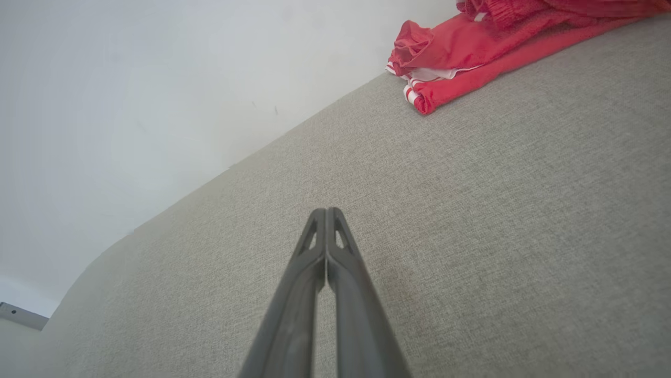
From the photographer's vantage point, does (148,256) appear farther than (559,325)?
Yes

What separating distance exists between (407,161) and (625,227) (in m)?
0.134

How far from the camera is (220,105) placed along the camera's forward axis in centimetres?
54.5

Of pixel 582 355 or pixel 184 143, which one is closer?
pixel 582 355

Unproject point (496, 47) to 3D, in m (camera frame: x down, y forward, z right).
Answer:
(-0.145, 0.226, 0.144)

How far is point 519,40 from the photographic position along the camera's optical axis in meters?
0.219

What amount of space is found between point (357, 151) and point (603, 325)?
0.208 meters

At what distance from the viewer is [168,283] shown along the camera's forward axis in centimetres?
26.6

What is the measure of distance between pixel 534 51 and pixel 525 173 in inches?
5.54

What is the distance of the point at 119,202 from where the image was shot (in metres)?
0.653

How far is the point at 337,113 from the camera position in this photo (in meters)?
0.362

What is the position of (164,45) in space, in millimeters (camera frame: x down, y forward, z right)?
(-305, 468, -321)

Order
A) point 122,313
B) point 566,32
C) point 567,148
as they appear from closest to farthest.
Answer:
point 567,148
point 566,32
point 122,313

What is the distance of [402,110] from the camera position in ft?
0.877

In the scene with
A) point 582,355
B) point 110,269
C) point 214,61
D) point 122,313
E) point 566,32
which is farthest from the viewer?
point 214,61

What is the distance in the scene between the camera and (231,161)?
2.041 feet

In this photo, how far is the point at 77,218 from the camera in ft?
2.182

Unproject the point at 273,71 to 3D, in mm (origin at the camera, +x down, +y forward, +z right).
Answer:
(-277, 518, -125)

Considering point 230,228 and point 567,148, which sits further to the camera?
point 230,228

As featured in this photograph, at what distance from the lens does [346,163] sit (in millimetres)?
254

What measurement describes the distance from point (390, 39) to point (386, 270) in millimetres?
513

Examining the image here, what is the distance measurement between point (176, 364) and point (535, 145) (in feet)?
0.996

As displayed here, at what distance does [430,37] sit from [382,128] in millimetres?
101
